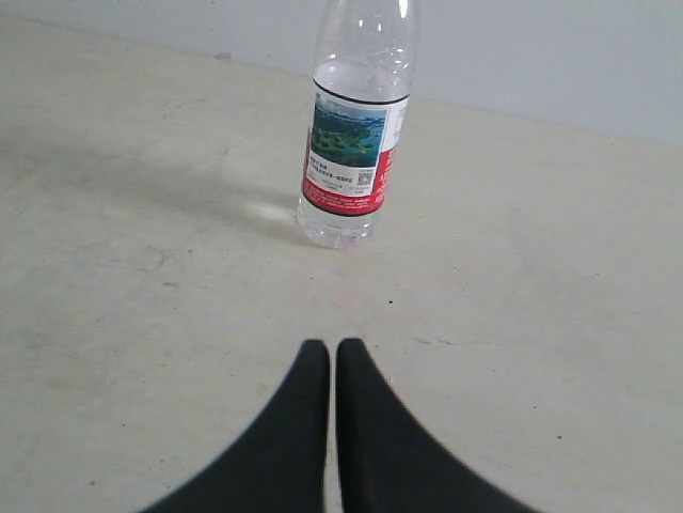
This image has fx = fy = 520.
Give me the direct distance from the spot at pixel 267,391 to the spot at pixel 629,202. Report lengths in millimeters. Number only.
412
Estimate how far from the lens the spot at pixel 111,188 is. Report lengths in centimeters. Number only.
42.0
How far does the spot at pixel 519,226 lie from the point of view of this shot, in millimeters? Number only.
461
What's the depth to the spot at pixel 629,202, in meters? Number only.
0.520
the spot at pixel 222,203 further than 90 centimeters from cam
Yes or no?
No.
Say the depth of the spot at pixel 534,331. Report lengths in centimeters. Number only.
36.1
